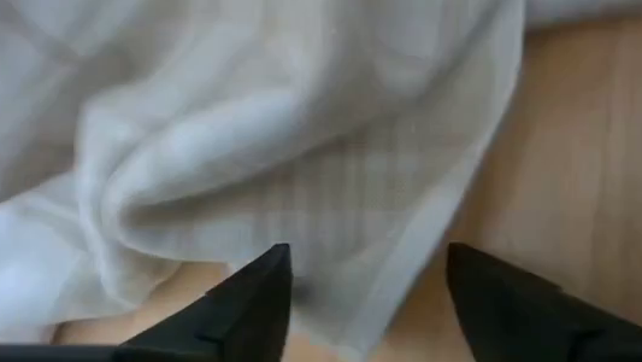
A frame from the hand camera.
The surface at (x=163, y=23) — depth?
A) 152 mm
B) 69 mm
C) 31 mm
A)
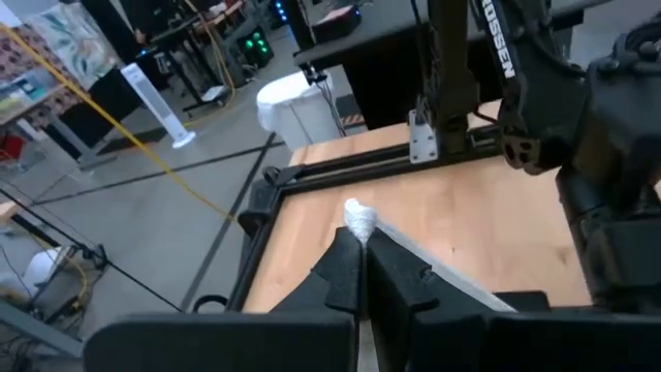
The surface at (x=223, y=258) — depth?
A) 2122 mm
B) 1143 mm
A)
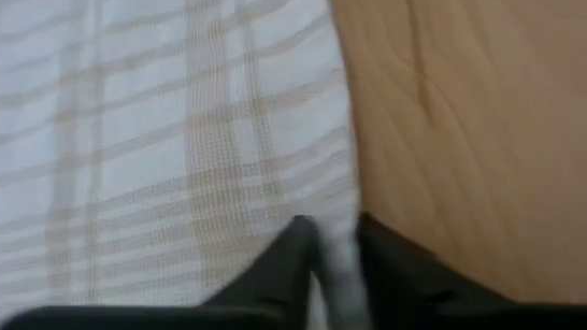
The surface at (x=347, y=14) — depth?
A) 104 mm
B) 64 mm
A)
